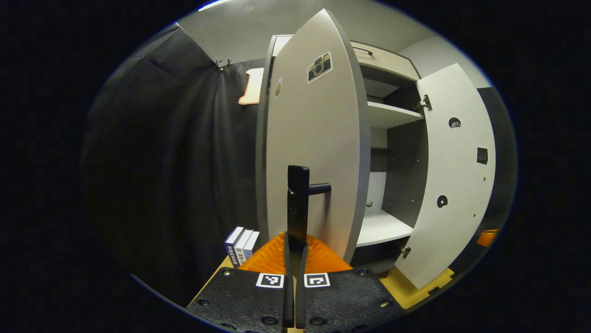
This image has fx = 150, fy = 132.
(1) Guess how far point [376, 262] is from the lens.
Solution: 433 millimeters.
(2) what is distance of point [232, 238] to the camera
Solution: 453 millimeters.
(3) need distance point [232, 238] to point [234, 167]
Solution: 438 millimeters.
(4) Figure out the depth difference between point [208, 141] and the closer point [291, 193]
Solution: 603 millimeters.
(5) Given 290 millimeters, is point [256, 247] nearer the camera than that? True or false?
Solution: False.
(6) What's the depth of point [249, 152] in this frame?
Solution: 759 millimeters.
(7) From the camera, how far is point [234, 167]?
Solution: 756 millimeters.
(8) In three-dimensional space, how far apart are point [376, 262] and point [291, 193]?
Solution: 639 millimeters.
